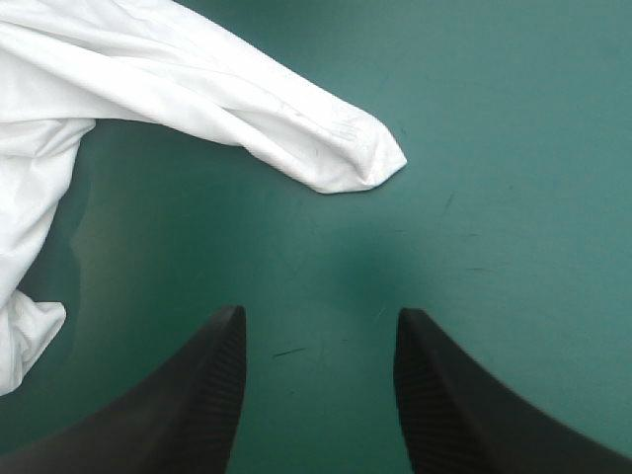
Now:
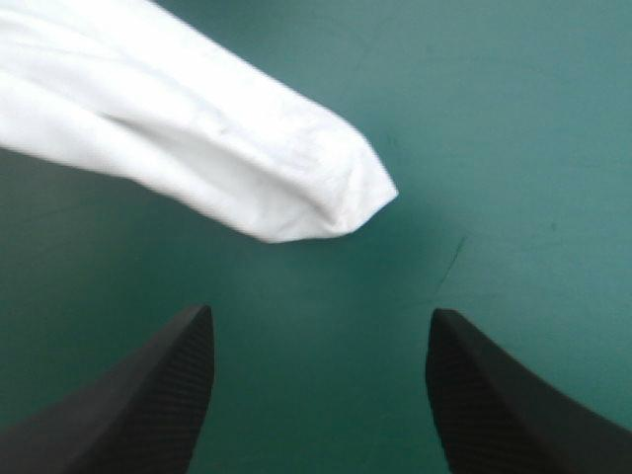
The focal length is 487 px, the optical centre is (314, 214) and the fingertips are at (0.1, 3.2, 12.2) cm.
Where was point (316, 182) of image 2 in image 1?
[354, 147]
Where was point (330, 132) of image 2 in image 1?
[363, 121]
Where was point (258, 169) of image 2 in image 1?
[318, 139]
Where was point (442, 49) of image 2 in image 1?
[438, 76]
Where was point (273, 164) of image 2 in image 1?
[328, 135]
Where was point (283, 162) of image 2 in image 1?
[334, 135]
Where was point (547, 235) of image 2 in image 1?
[508, 194]
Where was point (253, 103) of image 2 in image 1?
[315, 102]
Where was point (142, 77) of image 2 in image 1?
[249, 84]
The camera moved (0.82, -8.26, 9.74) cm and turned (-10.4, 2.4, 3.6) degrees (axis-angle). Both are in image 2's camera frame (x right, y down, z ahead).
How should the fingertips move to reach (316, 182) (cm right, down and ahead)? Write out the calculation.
Match in image 1: (354, 147)
Lens distortion: small
Corrected for the turn = (354, 147) rotated by (10.4, -2.4, -3.6) degrees = (327, 52)
Shift in y = 52 - 182 = -130 px
Pixels from centre = 52 - 214 = -162 px
Depth = (focal length * move down - pixels from centre * move ahead) / shift = (487 * (-8.26) - (-162) * 9.74) / (-130) = (-4022.62 - (-1577.88)) / (-130) = -2444.74 / (-130) = 18.8 cm
Right of the camera = (x - centre x) * depth / focal length = (316 - 314) * 18.8 / 487 = 0.1 cm
Down from the camera = (y - centre y) * depth / focal length = (182 - 214) * 18.8 / 487 = -1.2 cm
From the fingertips = (right, down, depth) - fingertips = (0.1, -1.2, 18.8) - (0.1, 3.2, 12.2) = (0.0, -4.4, 6.6) cm
Is that point where the fingertips would close? no
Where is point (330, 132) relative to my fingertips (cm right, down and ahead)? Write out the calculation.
Match in image 1: (363, 121)
Lens distortion: small
Corrected for the turn = (363, 121) rotated by (10.4, -2.4, -3.6) degrees = (335, 23)
Shift in y = 23 - 132 = -109 px
Pixels from centre = 23 - 214 = -191 px
Depth = (focal length * move down - pixels from centre * move ahead) / shift = (487 * (-8.26) - (-191) * 9.74) / (-109) = (-4022.62 - (-1860.34)) / (-109) = -2162.28 / (-109) = 19.8 cm
Right of the camera = (x - centre x) * depth / focal length = (330 - 314) * 19.8 / 487 = 0.7 cm
Down from the camera = (y - centre y) * depth / focal length = (132 - 214) * 19.8 / 487 = -3.3 cm
From the fingertips = (right, down, depth) - fingertips = (0.7, -3.3, 19.8) - (0.1, 3.2, 12.2) = (0.6, -6.5, 7.6) cm
Is that point where the fingertips would close? no
